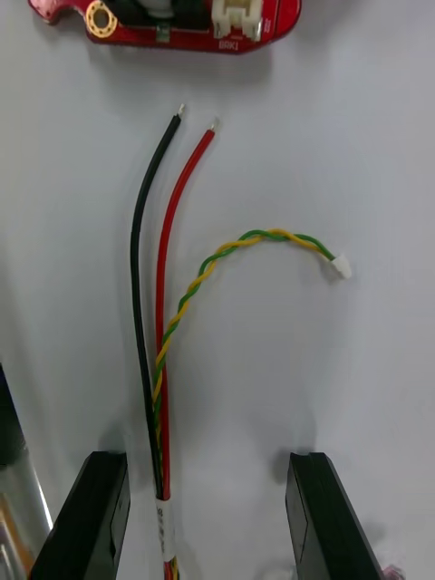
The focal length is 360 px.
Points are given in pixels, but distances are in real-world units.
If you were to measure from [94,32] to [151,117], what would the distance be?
18 mm

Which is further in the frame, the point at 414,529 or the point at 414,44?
the point at 414,529

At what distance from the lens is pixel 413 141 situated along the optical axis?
8.1 cm

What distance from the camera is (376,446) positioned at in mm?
104

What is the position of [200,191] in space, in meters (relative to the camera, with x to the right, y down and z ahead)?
(-0.002, -0.023, 0.083)

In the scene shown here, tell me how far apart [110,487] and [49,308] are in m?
0.046

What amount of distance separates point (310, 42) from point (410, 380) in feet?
0.290

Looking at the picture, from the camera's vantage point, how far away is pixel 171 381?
0.316ft

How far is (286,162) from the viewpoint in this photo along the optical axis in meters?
0.082

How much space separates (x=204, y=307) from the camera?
0.297 feet

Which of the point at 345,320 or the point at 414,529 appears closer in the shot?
the point at 345,320

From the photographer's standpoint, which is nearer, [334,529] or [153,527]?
[334,529]

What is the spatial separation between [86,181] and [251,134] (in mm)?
39

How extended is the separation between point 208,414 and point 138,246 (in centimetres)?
5.0

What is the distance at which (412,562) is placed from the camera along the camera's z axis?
0.387 ft

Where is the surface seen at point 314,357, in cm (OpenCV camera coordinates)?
(2.8, 1.8, 9.6)

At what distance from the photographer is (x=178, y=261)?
8.7cm

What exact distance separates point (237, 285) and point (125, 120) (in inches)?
1.79

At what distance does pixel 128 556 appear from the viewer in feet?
0.372

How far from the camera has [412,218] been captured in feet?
0.283

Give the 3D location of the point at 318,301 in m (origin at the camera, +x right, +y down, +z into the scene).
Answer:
(0.028, 0.003, 0.091)
